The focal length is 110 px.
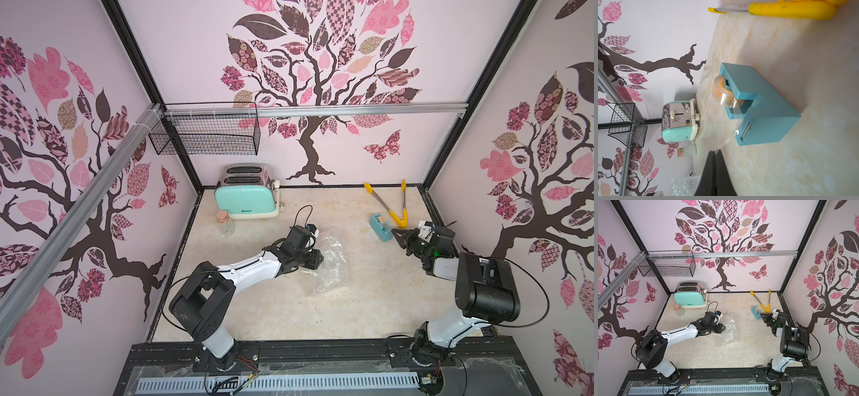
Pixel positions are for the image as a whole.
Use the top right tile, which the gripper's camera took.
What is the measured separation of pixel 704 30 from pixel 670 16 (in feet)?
0.39

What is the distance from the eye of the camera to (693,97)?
0.76 meters

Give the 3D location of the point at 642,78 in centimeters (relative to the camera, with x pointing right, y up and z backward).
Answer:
(-43.8, 9.1, -50.3)

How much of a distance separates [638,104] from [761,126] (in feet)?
2.73

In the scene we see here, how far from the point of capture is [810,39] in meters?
0.12

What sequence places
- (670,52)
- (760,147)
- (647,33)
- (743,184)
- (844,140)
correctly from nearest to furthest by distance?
(844,140) → (760,147) → (743,184) → (647,33) → (670,52)

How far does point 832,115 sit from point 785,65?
6.8cm

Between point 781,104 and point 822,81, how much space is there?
0.135 feet

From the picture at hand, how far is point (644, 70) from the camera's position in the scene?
1.532 feet

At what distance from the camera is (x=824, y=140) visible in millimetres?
116

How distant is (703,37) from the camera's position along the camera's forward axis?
42.3 cm

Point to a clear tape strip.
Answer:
(726, 142)

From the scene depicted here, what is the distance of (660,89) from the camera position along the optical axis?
60.4cm

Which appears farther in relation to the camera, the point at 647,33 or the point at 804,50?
the point at 647,33

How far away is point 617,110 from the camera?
578mm

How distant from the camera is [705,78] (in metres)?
0.47

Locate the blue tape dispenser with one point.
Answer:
[763,115]

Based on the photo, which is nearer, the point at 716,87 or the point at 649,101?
the point at 716,87

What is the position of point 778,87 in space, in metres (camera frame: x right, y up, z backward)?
(0.066, 0.014, -0.157)
